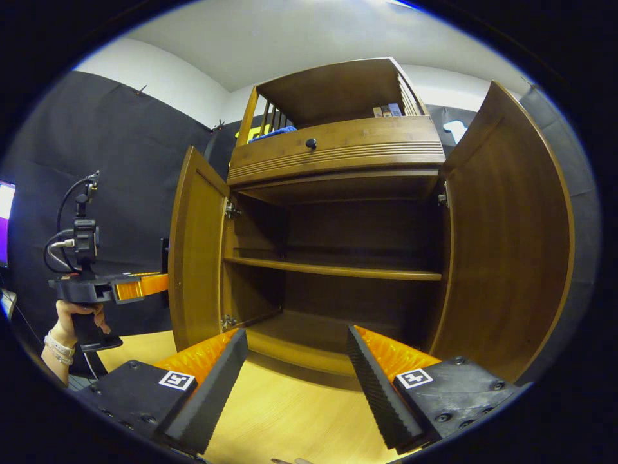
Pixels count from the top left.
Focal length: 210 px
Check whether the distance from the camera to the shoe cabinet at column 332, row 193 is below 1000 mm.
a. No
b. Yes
b.
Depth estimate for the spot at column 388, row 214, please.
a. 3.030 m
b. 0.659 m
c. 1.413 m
b.
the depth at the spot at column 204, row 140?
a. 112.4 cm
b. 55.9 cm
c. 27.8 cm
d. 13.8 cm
a.
